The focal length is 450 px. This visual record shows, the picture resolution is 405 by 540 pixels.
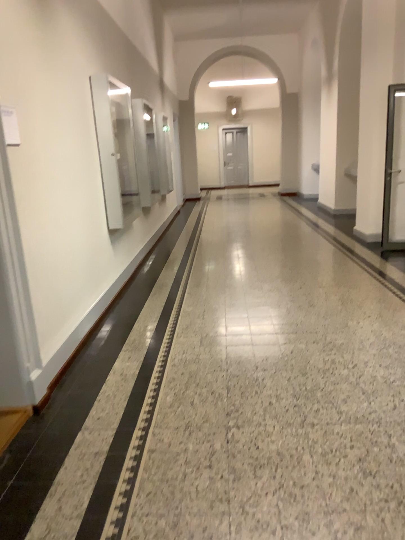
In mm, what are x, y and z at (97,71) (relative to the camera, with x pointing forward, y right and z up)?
(4293, -1024, 1895)

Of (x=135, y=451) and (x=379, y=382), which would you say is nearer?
(x=135, y=451)

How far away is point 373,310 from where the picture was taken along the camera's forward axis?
12.9 ft

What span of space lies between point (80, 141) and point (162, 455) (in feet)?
8.91

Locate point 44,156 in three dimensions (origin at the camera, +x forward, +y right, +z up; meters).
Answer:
(3.00, -1.07, 0.76)

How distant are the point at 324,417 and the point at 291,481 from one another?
53 centimetres

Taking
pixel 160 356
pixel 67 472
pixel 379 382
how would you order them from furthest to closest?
pixel 160 356 > pixel 379 382 > pixel 67 472

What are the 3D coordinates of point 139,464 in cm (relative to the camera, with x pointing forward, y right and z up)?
(214, -31, -94)

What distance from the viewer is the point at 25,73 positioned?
277 cm

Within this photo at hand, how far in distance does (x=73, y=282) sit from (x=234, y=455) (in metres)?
1.97

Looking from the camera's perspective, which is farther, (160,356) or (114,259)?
(114,259)

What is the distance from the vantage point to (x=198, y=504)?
1883 millimetres

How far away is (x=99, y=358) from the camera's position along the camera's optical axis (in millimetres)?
3312

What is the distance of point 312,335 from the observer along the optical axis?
11.4 ft

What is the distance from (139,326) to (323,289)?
6.37ft

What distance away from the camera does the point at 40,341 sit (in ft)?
9.16

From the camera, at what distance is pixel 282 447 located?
7.23ft

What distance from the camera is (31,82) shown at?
2.86 metres

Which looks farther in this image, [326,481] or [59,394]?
[59,394]

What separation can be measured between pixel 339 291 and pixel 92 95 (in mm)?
3030

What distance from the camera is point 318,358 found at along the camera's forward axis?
3088mm

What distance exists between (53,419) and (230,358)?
49.1 inches

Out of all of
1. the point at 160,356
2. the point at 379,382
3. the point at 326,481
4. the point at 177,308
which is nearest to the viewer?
the point at 326,481
